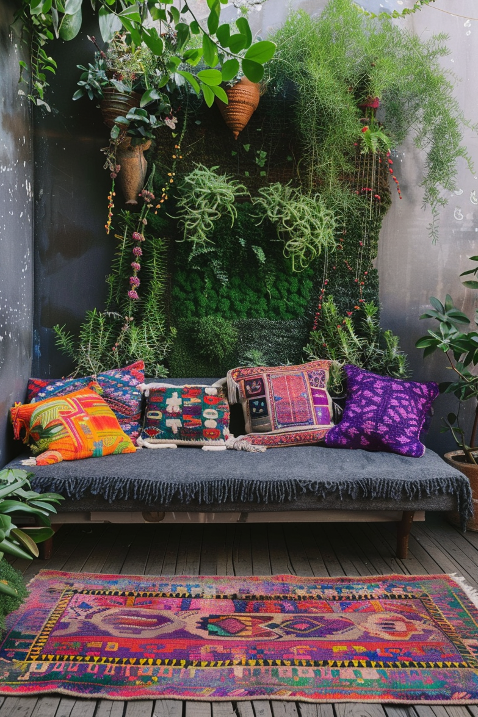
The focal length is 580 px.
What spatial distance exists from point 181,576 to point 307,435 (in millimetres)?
878

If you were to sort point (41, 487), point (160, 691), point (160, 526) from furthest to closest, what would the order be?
point (160, 526)
point (41, 487)
point (160, 691)

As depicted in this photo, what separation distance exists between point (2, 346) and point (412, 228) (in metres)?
2.27

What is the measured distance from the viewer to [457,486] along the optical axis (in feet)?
8.03

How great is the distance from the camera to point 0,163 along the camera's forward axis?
8.54ft

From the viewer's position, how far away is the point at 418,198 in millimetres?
3265

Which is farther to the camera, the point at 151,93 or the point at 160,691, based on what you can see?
the point at 151,93

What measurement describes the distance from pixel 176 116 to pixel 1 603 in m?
2.43

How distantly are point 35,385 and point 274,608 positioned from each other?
5.26 ft

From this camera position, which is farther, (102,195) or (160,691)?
(102,195)

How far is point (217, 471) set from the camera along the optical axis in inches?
96.1

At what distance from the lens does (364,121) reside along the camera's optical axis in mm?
3036

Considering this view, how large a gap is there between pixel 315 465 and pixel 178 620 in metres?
0.86

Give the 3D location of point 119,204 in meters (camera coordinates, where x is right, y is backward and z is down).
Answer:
(-0.65, -3.12, -0.84)

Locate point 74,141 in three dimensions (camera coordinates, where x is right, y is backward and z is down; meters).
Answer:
(-0.89, -3.08, -1.17)

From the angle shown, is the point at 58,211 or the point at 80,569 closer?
the point at 80,569

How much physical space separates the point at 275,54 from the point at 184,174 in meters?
0.78

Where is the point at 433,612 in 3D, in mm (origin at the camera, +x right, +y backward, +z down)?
(692, -2106, 904)

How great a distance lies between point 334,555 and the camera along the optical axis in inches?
103

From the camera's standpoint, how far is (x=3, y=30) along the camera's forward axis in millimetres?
2535

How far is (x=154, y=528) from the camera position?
115 inches

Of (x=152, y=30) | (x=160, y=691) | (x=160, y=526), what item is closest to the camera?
(x=152, y=30)

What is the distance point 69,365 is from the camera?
10.3ft
